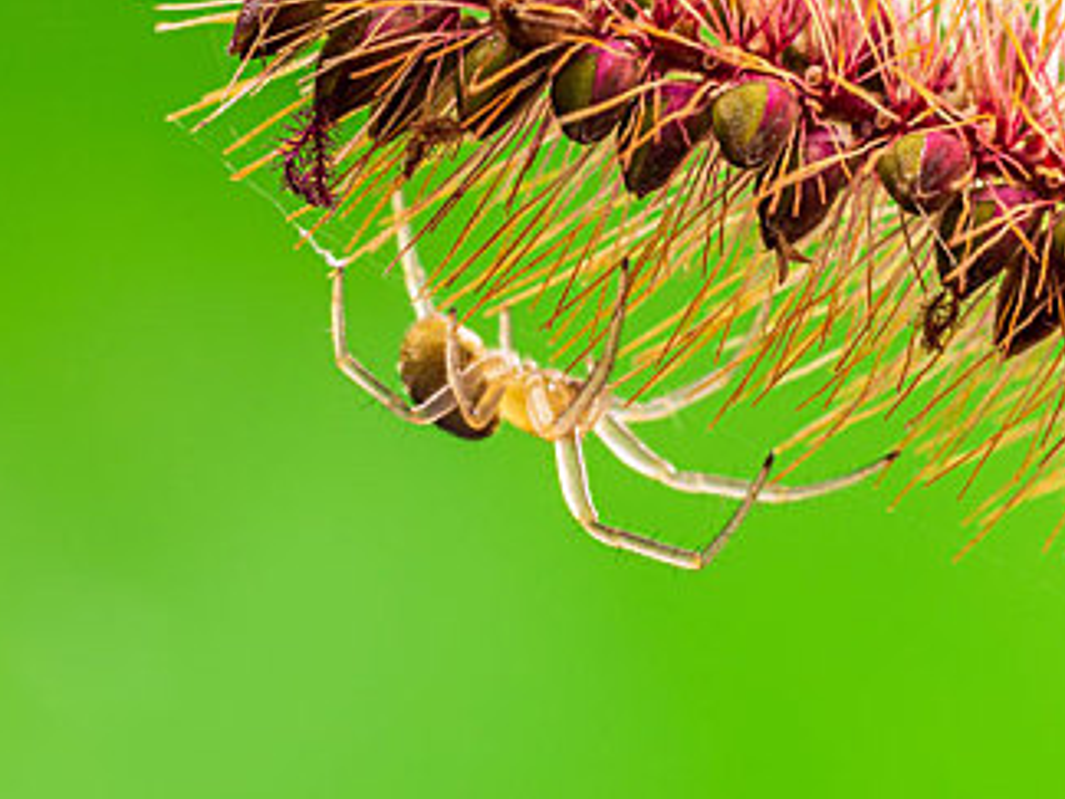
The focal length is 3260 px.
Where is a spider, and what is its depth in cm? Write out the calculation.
Pixel: (553, 412)
Edges: (336, 307), (849, 484)
Span in pixels = √((849 - 336)² + (484 - 307)²) = 543 px
Physical span ≈ 1.7 cm
Depth = focal length × physical span / span in pixels = 3260 × 1.7 / 543 = 10.2 cm
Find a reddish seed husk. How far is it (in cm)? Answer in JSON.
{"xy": [803, 189], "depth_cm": 7.3}
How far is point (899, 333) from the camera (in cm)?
7.7
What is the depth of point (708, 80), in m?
0.07
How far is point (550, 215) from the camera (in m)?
0.08
